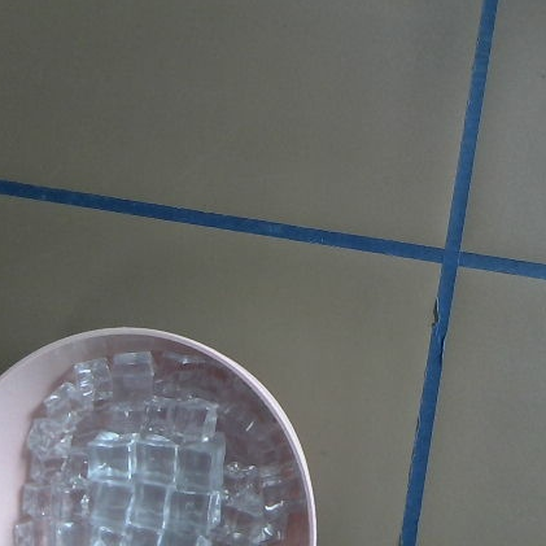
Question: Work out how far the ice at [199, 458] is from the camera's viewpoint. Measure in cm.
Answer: Roughly 34.3 cm

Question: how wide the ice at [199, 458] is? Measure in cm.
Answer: Roughly 2.5 cm

